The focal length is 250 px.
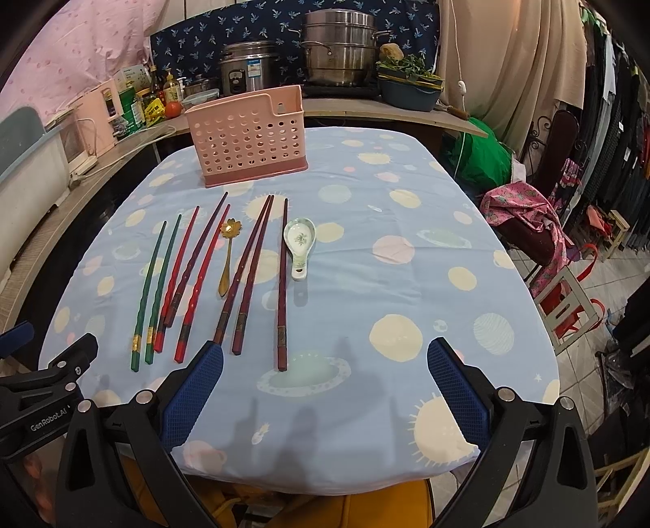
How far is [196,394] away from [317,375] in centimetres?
12.6

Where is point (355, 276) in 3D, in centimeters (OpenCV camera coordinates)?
(2.9, 0.3, 25.7)

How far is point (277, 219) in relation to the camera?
12.66 inches

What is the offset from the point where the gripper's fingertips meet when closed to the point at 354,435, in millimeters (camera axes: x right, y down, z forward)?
(19, 85, 30)

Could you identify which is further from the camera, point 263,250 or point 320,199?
point 320,199

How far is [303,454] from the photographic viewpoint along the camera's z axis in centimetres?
15.0

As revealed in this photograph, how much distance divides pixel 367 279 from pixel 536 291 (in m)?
1.059

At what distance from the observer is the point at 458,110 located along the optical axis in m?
0.722

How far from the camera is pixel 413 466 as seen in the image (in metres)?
0.139

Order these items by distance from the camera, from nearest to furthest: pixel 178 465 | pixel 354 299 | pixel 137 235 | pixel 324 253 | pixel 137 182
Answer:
pixel 178 465, pixel 354 299, pixel 324 253, pixel 137 235, pixel 137 182

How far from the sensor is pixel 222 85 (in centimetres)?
75.6

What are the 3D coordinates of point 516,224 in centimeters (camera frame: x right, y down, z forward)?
(75.7, -19.3, 78.5)

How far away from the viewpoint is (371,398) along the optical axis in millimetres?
178

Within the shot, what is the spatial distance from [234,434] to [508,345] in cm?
26.1

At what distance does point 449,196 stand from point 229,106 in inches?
14.69

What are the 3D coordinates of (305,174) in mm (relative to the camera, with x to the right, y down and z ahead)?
(-35, -164, 396)

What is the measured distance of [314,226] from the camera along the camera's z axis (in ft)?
1.010

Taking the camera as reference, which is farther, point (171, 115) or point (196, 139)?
point (171, 115)

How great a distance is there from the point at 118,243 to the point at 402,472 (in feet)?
1.562

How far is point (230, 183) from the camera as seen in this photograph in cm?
39.3

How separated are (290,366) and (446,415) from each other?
0.447 ft

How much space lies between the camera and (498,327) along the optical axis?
0.211m

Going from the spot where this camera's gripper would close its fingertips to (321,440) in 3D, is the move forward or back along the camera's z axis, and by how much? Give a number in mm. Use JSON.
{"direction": "forward", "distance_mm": 28}

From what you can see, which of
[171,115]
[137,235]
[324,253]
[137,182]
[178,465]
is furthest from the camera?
[171,115]

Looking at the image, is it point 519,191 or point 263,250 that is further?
point 519,191

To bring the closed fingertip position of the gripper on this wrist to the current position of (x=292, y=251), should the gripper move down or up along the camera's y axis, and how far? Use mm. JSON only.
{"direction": "up", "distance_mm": 61}

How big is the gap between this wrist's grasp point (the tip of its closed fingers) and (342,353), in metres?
0.082
